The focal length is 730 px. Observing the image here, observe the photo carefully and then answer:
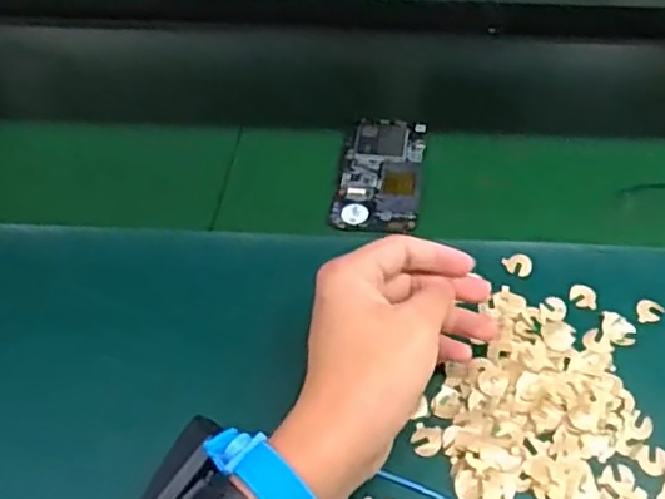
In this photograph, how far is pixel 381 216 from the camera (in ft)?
1.809

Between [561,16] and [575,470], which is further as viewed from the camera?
[561,16]

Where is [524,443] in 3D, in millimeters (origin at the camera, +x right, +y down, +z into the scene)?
(111, 112, 416)

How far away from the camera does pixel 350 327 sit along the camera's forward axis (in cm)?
37.1

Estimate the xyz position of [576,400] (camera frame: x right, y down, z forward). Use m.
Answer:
(0.147, 0.091, 0.429)

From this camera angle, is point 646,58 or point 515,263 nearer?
point 515,263

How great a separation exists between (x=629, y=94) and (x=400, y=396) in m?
0.770

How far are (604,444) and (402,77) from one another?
0.611 meters

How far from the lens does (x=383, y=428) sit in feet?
1.168

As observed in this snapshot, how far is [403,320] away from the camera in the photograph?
14.45 inches

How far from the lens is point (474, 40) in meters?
0.925

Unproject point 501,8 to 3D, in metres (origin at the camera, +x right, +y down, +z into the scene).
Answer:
(0.217, -0.309, 0.913)

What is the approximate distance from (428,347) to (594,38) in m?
0.724

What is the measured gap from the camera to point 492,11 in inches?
35.99

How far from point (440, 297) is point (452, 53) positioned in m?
0.599

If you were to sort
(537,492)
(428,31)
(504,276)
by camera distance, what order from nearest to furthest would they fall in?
(537,492) < (504,276) < (428,31)

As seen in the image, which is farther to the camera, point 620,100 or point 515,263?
point 620,100

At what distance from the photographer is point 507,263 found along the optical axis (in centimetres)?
50.0

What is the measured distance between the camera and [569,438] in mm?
416

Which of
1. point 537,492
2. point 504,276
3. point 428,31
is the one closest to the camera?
point 537,492

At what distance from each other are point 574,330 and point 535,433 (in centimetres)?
8.1

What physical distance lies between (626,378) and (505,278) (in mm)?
102

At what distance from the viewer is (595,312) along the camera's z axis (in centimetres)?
47.2
